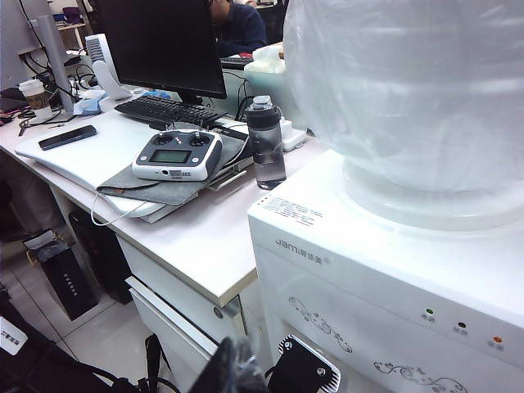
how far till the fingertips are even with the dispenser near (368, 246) 19.8 cm
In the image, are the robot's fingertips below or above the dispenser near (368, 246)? below
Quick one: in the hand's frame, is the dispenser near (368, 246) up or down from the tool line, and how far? 13.0 cm down
